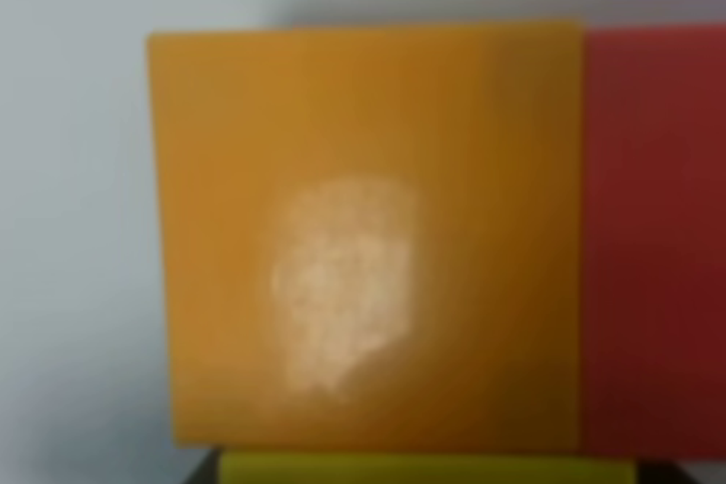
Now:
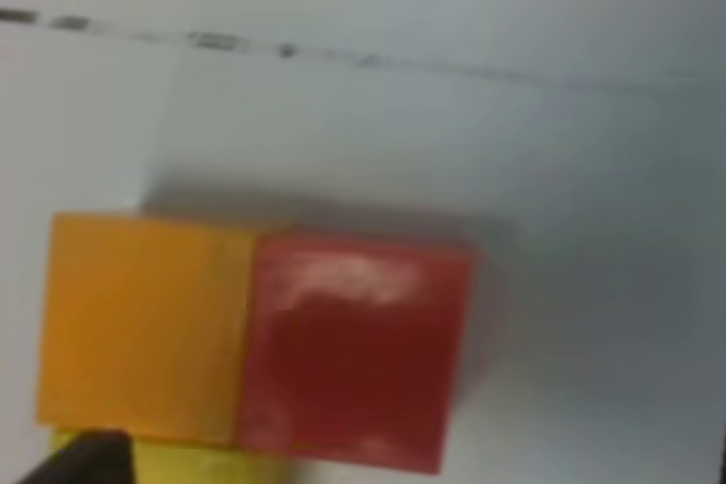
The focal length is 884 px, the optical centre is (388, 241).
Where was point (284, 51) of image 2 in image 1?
out of view
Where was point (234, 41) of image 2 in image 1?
out of view
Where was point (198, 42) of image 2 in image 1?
out of view
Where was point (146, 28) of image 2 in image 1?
out of view
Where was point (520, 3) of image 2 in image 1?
out of view
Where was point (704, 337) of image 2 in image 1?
out of view
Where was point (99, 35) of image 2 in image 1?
out of view
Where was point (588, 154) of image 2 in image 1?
out of view
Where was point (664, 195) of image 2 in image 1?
out of view
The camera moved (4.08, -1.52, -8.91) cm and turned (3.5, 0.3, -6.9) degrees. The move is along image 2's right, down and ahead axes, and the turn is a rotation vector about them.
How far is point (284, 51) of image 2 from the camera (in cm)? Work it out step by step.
Same point in image 1: out of view, so can't triangulate
Depth by eye ≈ 19.6 cm
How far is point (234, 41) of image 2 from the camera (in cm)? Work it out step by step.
Same point in image 1: out of view, so can't triangulate
Depth by eye ≈ 19.7 cm
